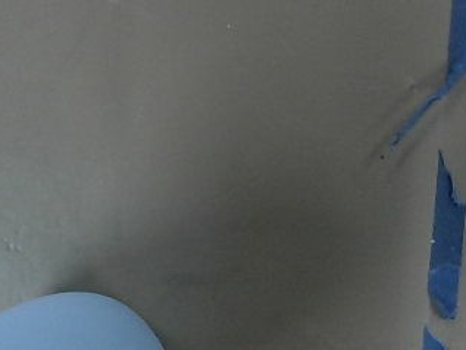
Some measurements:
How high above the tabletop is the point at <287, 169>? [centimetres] Its height is 0.0 cm.
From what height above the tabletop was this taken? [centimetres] It's 22.1 cm up.
